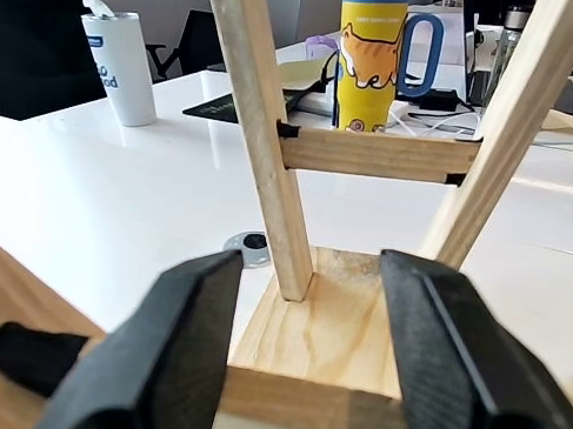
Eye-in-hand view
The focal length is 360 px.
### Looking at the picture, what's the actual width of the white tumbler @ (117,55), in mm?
83 millimeters

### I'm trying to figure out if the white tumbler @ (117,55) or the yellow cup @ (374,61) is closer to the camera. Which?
the yellow cup

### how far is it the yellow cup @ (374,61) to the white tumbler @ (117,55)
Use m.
0.417 meters

